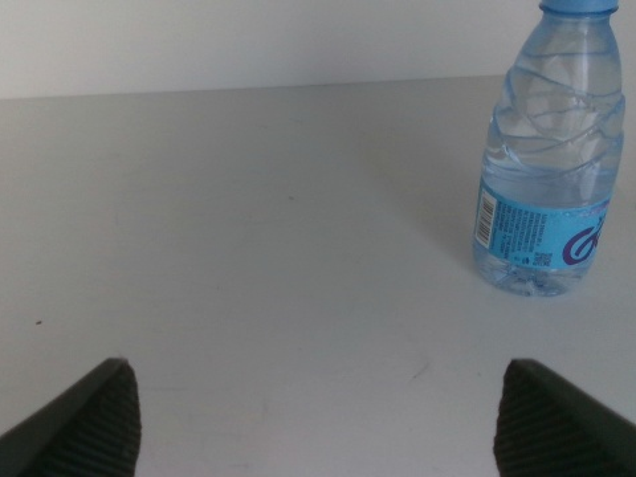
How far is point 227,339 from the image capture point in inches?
12.77

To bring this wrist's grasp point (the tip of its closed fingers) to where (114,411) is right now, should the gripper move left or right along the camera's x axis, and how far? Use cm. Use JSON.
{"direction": "left", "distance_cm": 3.6}

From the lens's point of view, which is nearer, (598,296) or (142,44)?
(598,296)

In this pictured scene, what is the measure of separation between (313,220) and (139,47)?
0.303m

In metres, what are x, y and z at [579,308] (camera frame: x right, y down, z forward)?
(0.144, 0.038, 0.340)

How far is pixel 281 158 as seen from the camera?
491mm

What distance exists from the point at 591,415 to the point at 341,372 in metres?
0.218

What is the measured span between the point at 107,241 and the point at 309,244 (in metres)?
0.137

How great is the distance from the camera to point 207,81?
24.11 inches

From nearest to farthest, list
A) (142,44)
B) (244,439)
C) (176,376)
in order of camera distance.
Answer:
(244,439)
(176,376)
(142,44)

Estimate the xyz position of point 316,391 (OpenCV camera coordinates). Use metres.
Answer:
(-0.001, 0.075, 0.295)

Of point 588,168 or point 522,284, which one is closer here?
point 588,168

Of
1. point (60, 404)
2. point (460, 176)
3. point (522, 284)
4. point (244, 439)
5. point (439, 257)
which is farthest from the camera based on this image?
point (460, 176)

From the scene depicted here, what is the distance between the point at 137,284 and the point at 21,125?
0.293 metres

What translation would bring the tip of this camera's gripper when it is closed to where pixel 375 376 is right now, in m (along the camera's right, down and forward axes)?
(0.028, 0.038, 0.183)

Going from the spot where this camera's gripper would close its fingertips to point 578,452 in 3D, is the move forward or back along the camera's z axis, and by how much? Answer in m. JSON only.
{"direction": "back", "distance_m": 0.028}

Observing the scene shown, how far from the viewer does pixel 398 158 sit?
0.486 m

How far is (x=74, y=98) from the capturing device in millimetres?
607

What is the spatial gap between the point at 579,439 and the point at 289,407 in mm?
210

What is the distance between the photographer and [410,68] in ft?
2.004

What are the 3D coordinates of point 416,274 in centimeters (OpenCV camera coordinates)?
(6.0, 2.2, 36.6)

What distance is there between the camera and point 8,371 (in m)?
0.308

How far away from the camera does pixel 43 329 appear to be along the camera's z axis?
0.333 meters

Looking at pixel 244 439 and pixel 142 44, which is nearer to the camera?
pixel 244 439

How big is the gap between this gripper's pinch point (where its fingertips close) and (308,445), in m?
0.164

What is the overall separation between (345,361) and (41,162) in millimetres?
334

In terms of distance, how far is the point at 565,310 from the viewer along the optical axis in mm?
339
